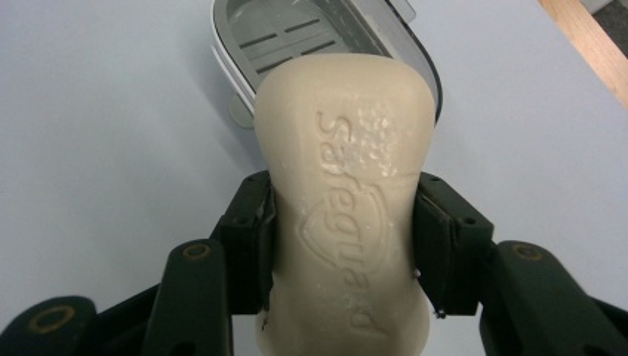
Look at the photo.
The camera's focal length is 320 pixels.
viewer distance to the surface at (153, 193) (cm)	18.7
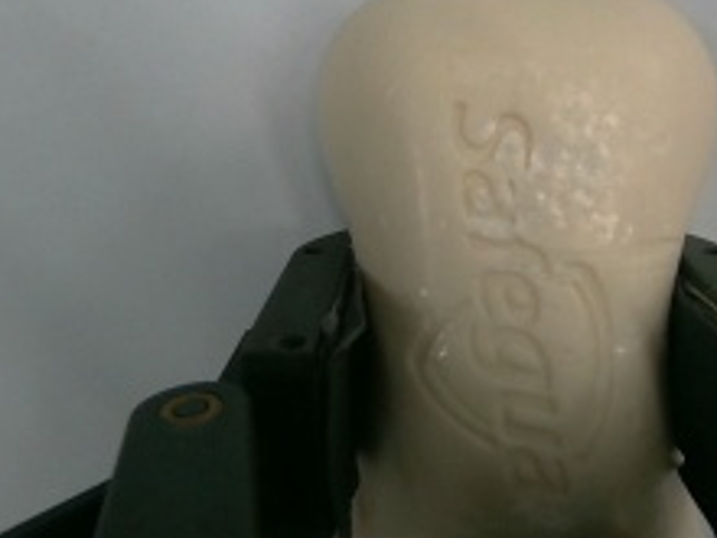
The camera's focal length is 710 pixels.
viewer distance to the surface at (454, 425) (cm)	7.5
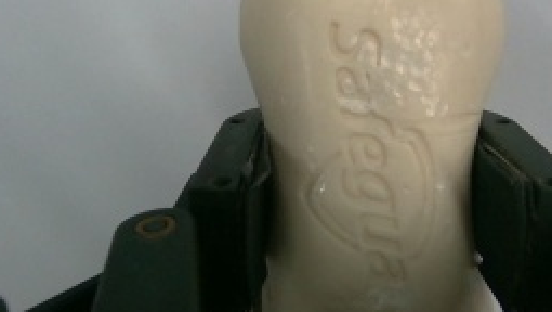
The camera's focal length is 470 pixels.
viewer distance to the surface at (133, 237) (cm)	6.9
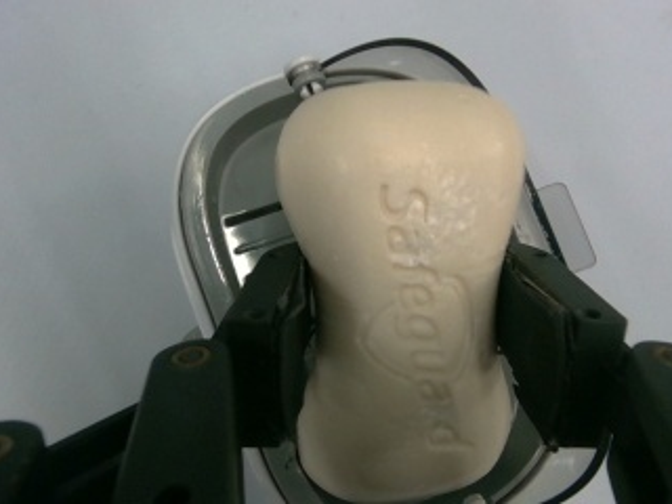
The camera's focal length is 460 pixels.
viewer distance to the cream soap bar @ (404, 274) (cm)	7.7
